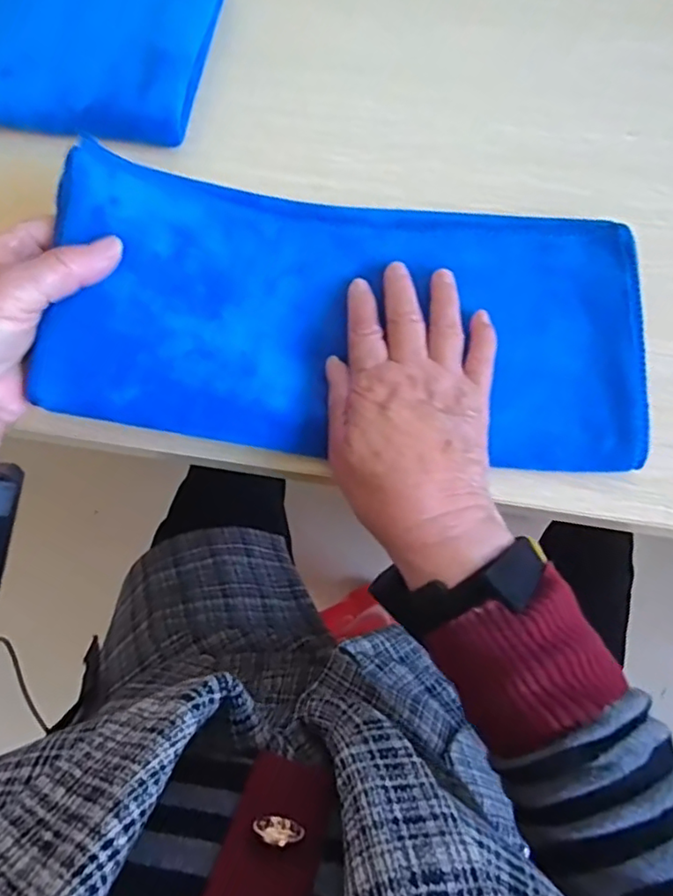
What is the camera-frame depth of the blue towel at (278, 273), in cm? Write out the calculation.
Edges: (37, 329), (650, 427)
True size across the line of sight ≈ 35.0 cm
Size in the image = √((650 - 37)² + (427 - 329)²) = 621 px
Focal length ≈ 600 px
Depth = focal length × true size / size in the image = 600 × 35.0 / 621 = 33.8 cm
